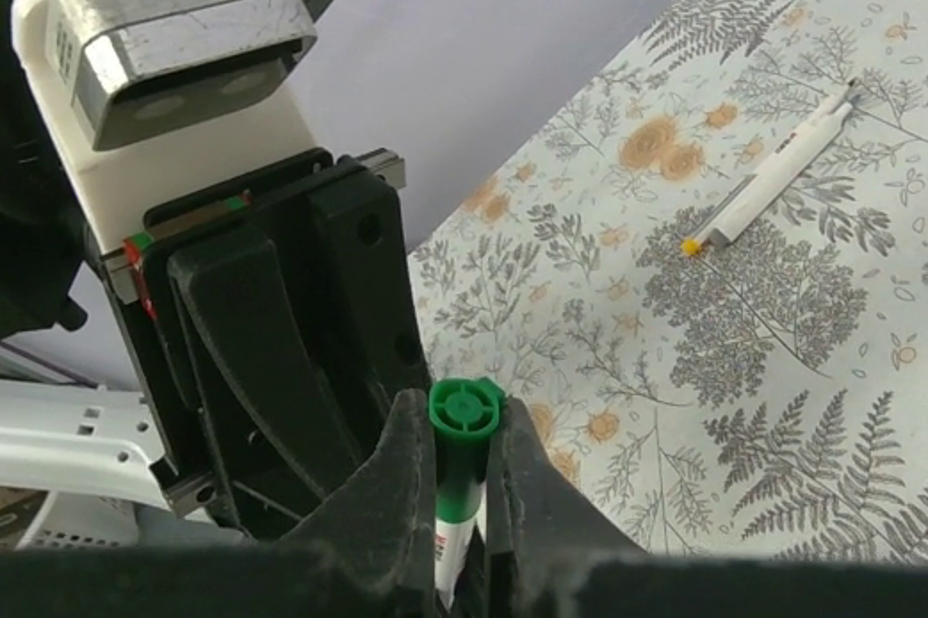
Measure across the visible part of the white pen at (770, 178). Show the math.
Real size ≈ 12.0 cm
Edge pixels: (691, 256), (849, 101)
Size in the image = √((849 - 691)² + (256 - 101)²) = 221 px
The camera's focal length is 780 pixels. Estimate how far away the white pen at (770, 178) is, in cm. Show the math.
Distance = focal length × real size / size in the image = 780 × 12.0 / 221 = 42.4 cm
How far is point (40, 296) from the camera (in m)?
0.265
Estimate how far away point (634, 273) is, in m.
0.487
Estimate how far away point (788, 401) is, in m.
0.372
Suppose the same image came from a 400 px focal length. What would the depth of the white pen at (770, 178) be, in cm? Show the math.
Distance = focal length × real size / size in the image = 400 × 12.0 / 221 = 21.7 cm
